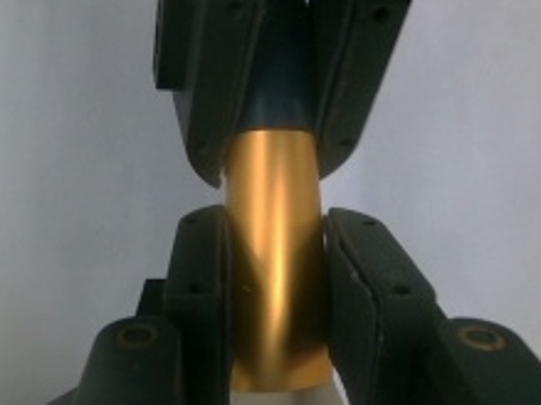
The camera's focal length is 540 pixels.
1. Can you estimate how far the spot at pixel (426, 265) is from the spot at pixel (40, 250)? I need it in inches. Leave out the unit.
5.0
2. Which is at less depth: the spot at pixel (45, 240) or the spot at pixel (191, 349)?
spot at pixel (191, 349)
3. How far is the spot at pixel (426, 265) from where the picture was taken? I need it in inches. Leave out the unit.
7.2
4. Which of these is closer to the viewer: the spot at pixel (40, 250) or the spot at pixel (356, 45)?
spot at pixel (356, 45)
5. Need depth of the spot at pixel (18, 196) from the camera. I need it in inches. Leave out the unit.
6.7
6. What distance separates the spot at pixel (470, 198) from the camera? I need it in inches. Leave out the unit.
7.5
